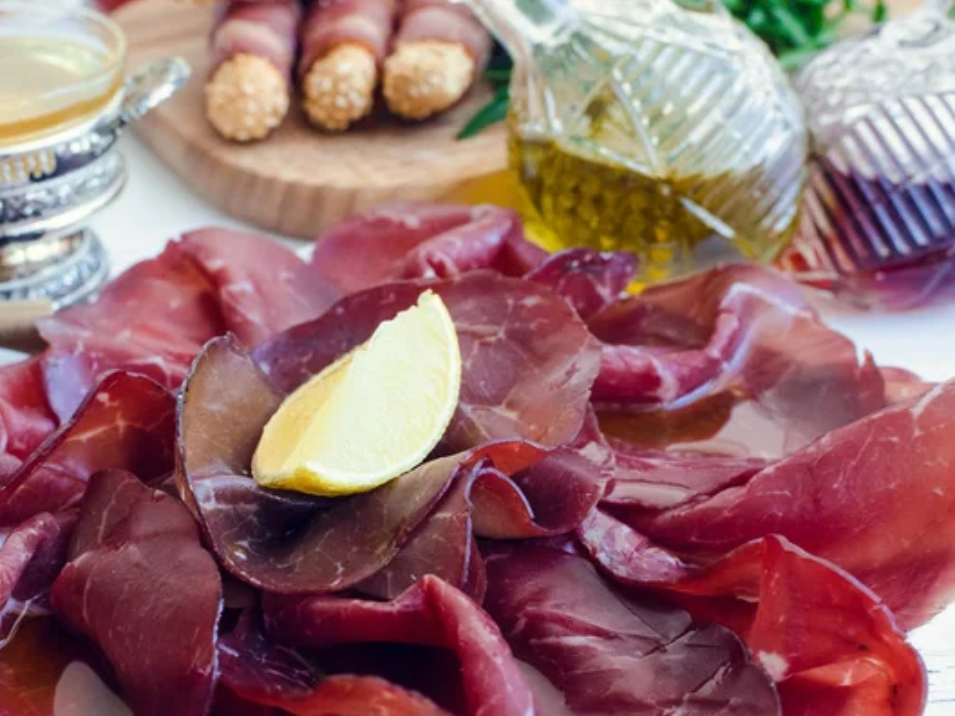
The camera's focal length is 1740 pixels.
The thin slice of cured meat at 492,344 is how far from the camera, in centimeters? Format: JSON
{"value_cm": 42.0}
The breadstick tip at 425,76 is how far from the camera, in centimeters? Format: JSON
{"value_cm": 56.1}
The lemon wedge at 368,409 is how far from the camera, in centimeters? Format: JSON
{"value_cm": 38.1}
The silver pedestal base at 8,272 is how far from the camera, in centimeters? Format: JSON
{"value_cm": 51.1}
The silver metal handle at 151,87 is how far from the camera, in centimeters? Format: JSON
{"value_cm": 51.7}
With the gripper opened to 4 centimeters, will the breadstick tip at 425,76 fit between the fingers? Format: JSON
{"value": true}
